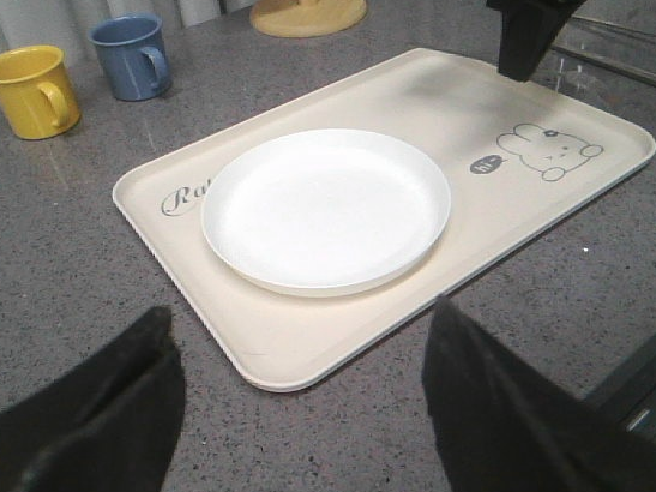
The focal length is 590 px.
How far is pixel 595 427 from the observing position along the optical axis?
0.077 m

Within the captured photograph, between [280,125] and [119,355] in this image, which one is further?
[280,125]

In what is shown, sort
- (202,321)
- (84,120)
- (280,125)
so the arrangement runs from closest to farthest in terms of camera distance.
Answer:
(202,321) → (280,125) → (84,120)

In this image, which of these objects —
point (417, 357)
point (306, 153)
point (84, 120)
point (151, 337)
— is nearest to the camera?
point (151, 337)

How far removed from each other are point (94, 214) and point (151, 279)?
104 mm

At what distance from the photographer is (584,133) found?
1.638 ft

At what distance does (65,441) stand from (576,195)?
0.435m

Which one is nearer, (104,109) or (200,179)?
(200,179)

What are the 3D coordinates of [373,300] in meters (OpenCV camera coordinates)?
(0.029, 0.035, 0.384)

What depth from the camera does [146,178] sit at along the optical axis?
1.646 ft

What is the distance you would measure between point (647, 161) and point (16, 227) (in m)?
0.500

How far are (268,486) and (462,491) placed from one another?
22.5 centimetres

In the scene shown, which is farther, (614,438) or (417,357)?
(417,357)

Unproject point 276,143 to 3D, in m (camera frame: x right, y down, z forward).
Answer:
(-0.044, -0.087, 0.495)

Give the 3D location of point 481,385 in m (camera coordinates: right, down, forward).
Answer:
(0.024, 0.022, 0.094)

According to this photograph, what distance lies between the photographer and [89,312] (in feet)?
1.308

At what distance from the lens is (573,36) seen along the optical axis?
0.630 meters

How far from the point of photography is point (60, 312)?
1.315ft

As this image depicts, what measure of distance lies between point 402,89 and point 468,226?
0.210 m

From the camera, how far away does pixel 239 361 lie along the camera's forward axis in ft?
1.166

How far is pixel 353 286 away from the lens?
37.5 centimetres

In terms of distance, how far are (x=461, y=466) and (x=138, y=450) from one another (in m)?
0.052

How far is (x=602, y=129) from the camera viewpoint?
50.2 centimetres
